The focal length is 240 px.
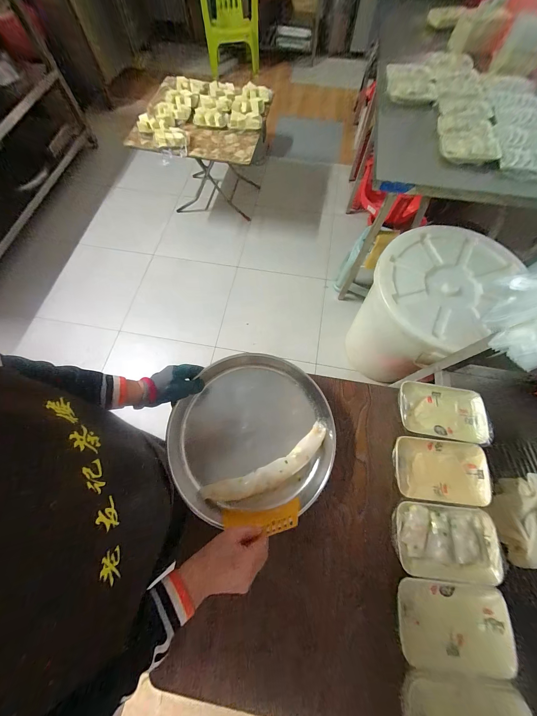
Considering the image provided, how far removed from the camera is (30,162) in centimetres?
63.2

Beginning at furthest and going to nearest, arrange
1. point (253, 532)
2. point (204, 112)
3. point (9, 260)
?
point (204, 112)
point (9, 260)
point (253, 532)

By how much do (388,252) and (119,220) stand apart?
172.0 centimetres

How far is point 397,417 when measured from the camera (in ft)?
1.807

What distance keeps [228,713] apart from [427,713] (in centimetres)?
45.6

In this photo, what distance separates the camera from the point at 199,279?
5.125 feet

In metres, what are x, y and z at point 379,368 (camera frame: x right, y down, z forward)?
(0.533, 0.049, 1.139)

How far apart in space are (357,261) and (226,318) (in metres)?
0.852

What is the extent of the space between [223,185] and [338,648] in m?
2.414

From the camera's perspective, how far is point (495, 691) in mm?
379

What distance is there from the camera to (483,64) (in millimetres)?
989

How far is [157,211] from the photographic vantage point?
1.582 m

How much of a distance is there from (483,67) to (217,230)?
1.465m

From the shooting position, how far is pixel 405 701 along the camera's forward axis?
37.3cm

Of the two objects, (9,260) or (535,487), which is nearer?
(535,487)

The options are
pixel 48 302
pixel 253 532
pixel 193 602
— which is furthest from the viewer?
pixel 48 302

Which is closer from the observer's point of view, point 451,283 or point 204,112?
point 451,283

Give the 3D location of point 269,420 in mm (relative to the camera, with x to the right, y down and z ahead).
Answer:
(2, 144, 548)

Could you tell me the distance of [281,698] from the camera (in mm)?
396

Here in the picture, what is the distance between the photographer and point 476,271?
2.821ft

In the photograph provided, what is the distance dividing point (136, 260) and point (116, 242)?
151 mm

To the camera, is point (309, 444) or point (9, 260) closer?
point (309, 444)

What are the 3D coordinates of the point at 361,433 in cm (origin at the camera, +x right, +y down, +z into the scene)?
(21.7, 17.5, 55.0)
